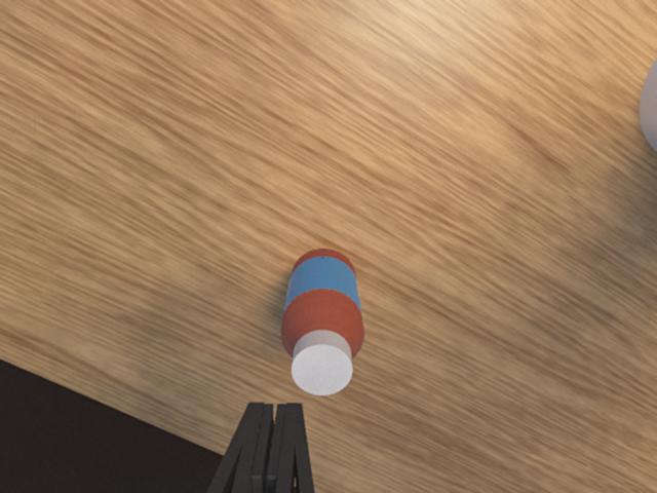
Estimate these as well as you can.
point [45, 370] ahead of fingertips along the gripper's pointing direction ... 18.8 centimetres
end effector lateral offset to the bottle ... 1.2 centimetres right
finger-to-point [592, 291] gap ... 28.8 centimetres
the bottle along-axis offset from the gripper tips ... 10.2 centimetres
point [45, 370] offset left or right of the gripper ... 20.7 centimetres left
point [232, 363] L-R distance from jaws ... 6.0 centimetres left
TCP approach distance point [232, 363] ... 18.8 centimetres
